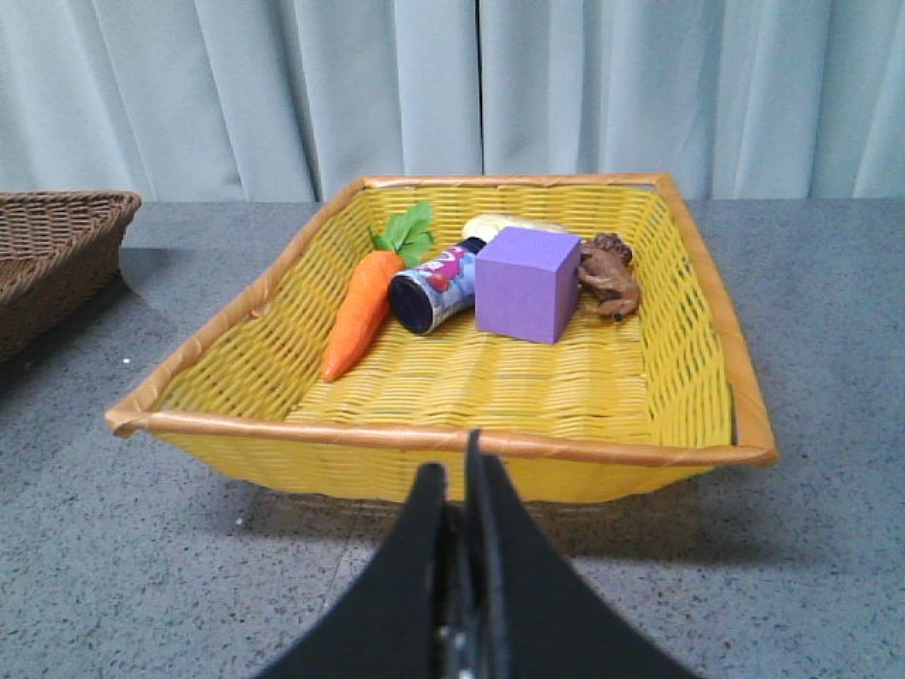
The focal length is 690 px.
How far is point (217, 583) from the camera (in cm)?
33.5
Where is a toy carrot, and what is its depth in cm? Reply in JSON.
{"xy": [364, 303], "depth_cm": 49.7}
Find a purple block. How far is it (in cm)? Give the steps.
Pixel: (526, 283)
Edge pixels: (521, 338), (531, 228)
Apparent span = sqrt((531 - 521)^2 + (338 - 228)^2) = 110 px
Physical span: about 8.2 cm
Depth = focal length * physical span / apparent span = 690 * 8.2 / 110 = 51.4 cm
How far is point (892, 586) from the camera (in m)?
0.31
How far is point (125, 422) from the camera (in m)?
0.31
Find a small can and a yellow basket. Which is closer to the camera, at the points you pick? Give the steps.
Small can: pixel (436, 283), depth: about 49.4 cm
Yellow basket: pixel (228, 341), depth: about 41.2 cm
Depths: 41.2 < 49.4
Closer to the camera: yellow basket
